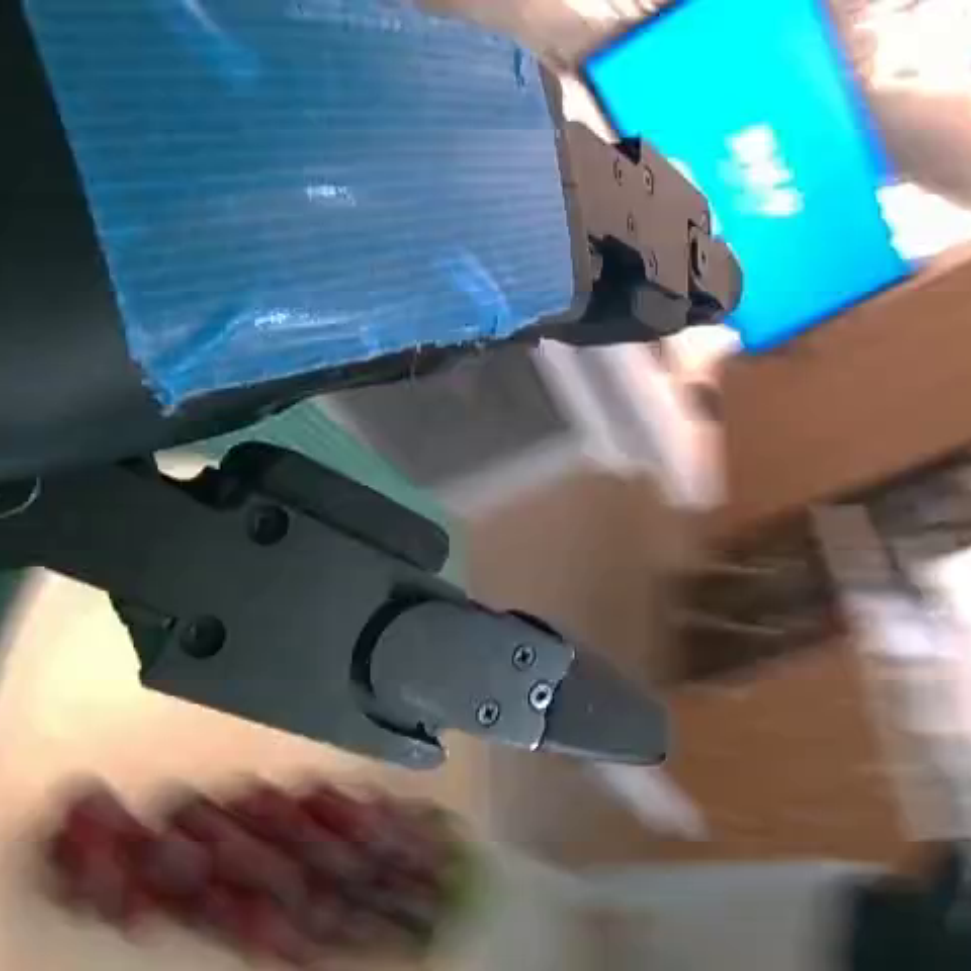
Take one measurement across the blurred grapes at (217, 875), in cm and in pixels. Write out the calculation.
Physical span ≈ 16.4 cm
Opposite edges: (55, 875), (454, 875)
Apparent span = 454 − 55 = 399 px
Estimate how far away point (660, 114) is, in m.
1.19
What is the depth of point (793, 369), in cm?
355.4
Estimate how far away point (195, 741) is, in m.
0.33
